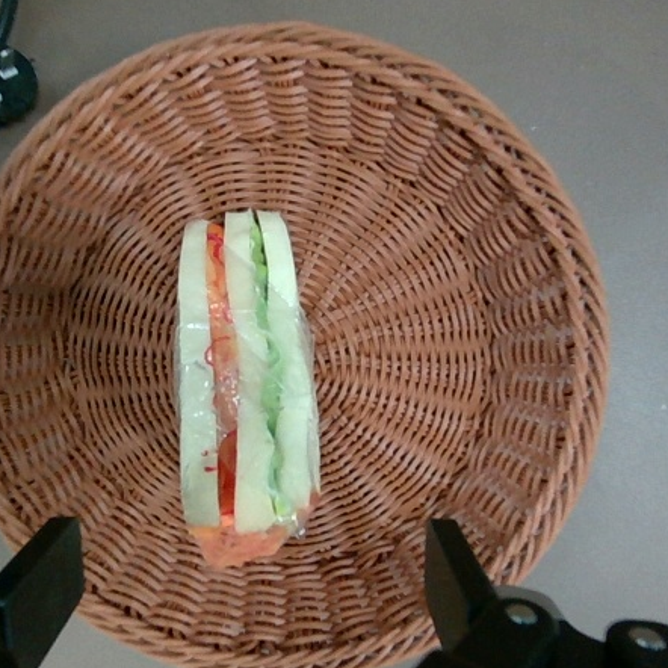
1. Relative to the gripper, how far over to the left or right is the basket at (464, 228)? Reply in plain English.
Close to 4 inches to the right.
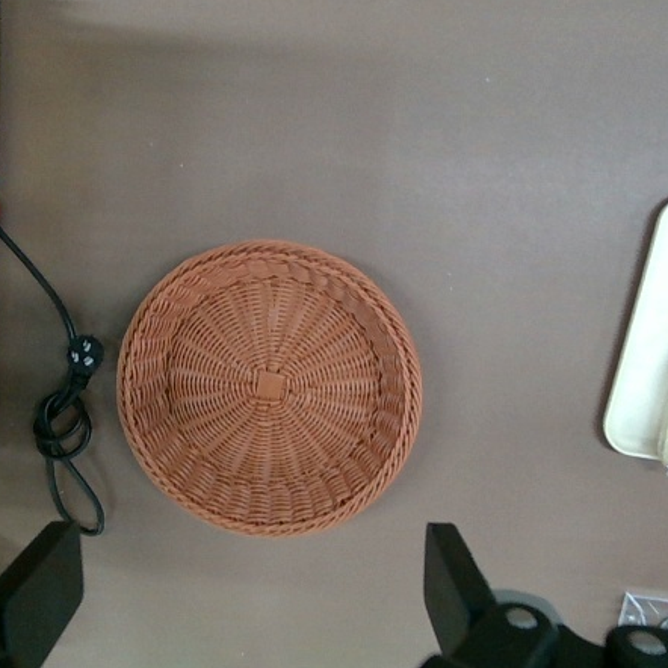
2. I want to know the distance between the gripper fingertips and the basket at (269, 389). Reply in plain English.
The basket at (269, 389) is 17 inches away.
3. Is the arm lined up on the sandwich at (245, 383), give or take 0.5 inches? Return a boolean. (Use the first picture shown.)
False
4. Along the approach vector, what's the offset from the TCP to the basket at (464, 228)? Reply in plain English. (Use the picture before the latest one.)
5 inches.
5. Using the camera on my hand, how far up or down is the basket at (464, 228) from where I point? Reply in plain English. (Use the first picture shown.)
Jog 3 inches up.
